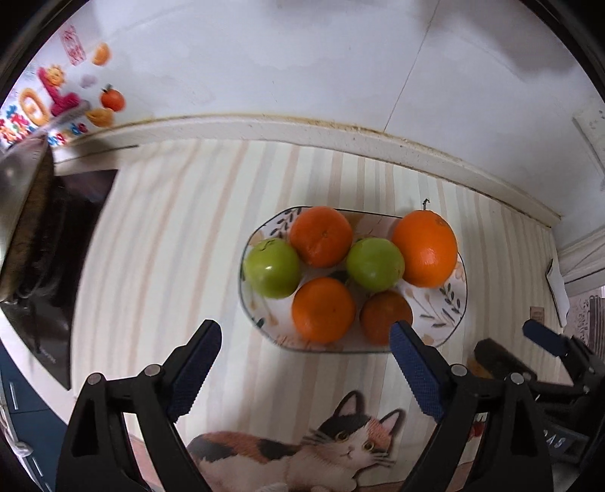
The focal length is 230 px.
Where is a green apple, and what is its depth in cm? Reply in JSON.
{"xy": [272, 268], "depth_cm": 20.6}
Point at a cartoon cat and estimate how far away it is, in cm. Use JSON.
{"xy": [351, 441], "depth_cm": 21.1}
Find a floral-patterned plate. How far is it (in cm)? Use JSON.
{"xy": [438, 310], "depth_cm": 25.5}
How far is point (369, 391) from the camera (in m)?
0.23
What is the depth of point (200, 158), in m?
0.31
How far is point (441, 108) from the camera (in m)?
0.22
